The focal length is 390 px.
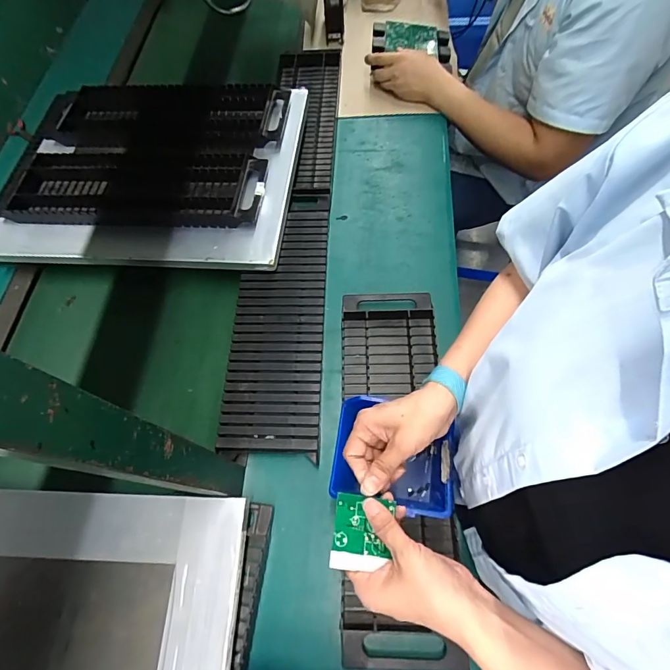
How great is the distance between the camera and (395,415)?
350 millimetres

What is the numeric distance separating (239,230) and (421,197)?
1.118 feet

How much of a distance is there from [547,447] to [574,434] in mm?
19

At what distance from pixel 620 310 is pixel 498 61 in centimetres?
83.3

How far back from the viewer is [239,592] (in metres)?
0.444

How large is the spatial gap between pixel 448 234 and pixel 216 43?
0.957 m

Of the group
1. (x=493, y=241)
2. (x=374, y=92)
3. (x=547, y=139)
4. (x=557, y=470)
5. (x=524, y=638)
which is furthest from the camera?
(x=493, y=241)

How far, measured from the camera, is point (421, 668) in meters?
0.424

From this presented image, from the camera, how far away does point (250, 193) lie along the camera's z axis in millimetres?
651

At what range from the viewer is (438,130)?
2.675 ft

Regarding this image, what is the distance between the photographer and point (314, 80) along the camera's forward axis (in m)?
0.894

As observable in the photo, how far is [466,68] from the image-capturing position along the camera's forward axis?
1.183 m

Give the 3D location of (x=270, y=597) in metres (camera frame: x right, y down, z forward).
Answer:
(-0.078, 0.319, 0.480)

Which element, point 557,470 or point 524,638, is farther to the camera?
point 524,638

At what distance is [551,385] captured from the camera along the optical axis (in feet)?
0.748

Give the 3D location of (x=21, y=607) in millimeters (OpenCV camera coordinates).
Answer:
(-356, 309, 447)

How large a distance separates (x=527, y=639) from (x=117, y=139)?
0.898 meters

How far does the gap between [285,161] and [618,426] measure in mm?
689

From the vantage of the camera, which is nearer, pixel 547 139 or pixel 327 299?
pixel 327 299

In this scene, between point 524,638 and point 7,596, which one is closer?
point 524,638

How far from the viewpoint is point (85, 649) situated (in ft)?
1.409

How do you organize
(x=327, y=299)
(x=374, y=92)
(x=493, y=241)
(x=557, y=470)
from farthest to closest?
1. (x=493, y=241)
2. (x=374, y=92)
3. (x=327, y=299)
4. (x=557, y=470)

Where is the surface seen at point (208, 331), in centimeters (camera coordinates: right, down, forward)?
(-21.2, -0.6, 65.8)
